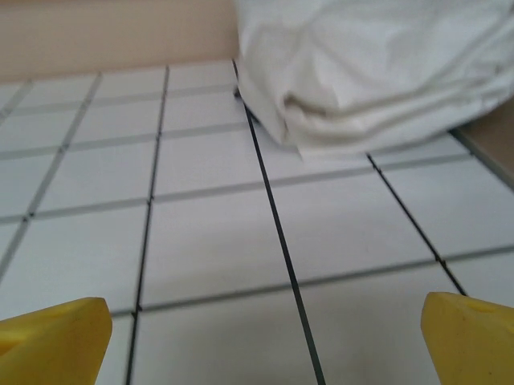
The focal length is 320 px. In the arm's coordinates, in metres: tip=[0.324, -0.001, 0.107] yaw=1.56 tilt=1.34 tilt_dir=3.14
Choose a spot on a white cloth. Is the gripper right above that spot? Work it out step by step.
White cloth: pixel (343, 76)
Going straight down, the gripper lands: below the image
Gap right in the image: about 0.066 m
Gap up in the image: about 0.196 m
Image right, in the arm's axes = (cos(yaw), sin(yaw)) = (cos(1.56), sin(1.56)) = (0.011, 1.000)
Image up, in the arm's axes = (-sin(yaw), cos(yaw)) = (-1.000, 0.011)
Move = gap right * image right + gap up * image up = 0.066 * (0.011, 1.000) + 0.196 * (-1.000, 0.011) = (-0.195, 0.068) m
Goal = tip + move = (0.324, -0.001) + (-0.195, 0.068) = (0.129, 0.067) m
Length of the move = sqrt((-0.195)^2 + 0.068^2) = 0.207 m
Lined up (within 0.02 m)? 0.207 >= 0.02, so no
